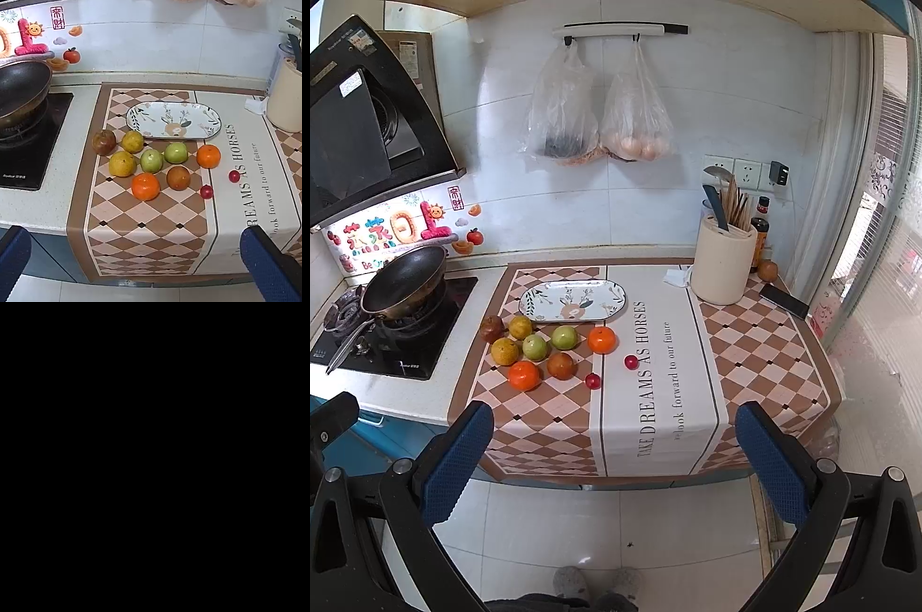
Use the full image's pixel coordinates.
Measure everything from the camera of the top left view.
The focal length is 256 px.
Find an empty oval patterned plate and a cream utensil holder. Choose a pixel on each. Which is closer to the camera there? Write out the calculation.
Empty oval patterned plate: pixel (173, 120), depth ≈ 75.3 cm
Cream utensil holder: pixel (293, 101), depth ≈ 65.0 cm
Comparison: 65.0 < 75.3
Answer: cream utensil holder
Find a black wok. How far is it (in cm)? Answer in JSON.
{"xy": [6, 92], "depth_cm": 75.8}
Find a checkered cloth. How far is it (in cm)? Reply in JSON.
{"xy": [145, 232], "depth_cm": 52.8}
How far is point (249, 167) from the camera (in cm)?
63.6
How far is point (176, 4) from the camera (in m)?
0.679
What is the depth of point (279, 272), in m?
0.073
